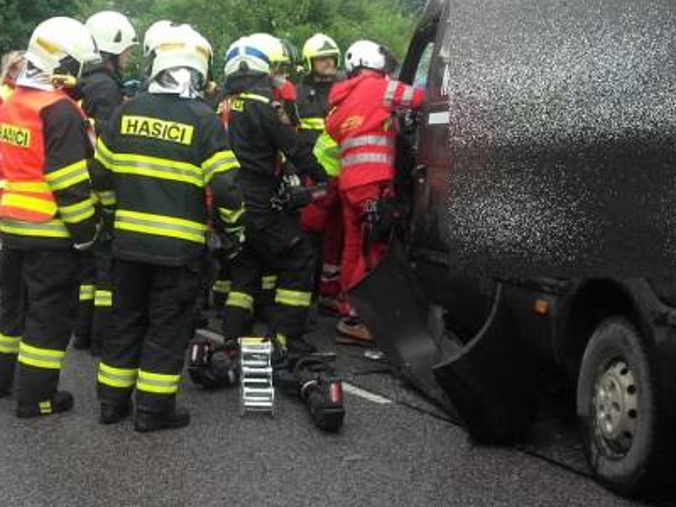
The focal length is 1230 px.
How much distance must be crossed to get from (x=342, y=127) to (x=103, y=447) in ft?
9.25

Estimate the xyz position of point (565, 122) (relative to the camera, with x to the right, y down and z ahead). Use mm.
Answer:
(481, -278, 2621)

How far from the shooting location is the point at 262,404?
18.9 ft

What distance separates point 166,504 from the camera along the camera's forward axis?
175 inches

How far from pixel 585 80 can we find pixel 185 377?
4.42 meters

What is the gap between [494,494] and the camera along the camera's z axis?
4.67 metres

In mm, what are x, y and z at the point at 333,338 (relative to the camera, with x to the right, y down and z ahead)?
(-28, 541, 7829)

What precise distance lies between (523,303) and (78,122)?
2.17m

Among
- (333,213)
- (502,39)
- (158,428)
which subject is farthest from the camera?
(333,213)

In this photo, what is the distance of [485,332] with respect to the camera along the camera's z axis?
17.0ft

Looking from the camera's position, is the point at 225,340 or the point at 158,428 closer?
the point at 158,428

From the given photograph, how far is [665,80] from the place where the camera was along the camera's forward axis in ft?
8.59

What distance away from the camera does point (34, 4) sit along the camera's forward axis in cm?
3058

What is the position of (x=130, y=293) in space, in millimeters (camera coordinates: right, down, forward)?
(-945, 181, 5612)

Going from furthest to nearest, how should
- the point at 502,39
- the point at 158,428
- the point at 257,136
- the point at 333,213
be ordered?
the point at 333,213 > the point at 257,136 > the point at 158,428 > the point at 502,39

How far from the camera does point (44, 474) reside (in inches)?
188

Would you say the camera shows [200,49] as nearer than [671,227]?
No

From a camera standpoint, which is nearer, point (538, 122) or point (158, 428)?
point (538, 122)

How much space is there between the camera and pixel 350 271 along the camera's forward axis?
771cm

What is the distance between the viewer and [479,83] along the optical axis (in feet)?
8.51

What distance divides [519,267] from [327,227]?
5.83 meters

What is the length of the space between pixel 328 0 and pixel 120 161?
18.9 m

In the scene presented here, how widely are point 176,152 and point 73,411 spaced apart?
134cm
